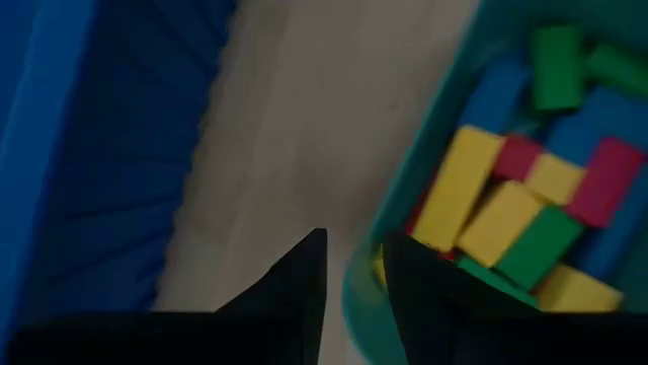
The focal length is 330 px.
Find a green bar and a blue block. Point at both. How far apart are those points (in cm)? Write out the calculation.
Green bar: pixel (539, 248), depth ≈ 23.1 cm
Blue block: pixel (496, 96), depth ≈ 23.6 cm
Gap across the image ≈ 11.3 cm
Depth gap = 23.6 - 23.1 = 0.5 cm
Straight-line distance = √(gap across the image² + depth gap²) = √(11.3² + 0.5²) = 11.3 cm
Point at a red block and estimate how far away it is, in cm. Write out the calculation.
Pixel: (615, 162)
Edges: (585, 222), (625, 143)
Apparent size = √((625 - 585)² + (222 - 143)²) = 89 px
Real size ≈ 6.1 cm
Distance from the camera = focal length × real size / apparent size = 330 × 6.1 / 89 = 22.6 cm
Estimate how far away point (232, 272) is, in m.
0.300
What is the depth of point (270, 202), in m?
0.296
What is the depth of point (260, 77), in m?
0.299
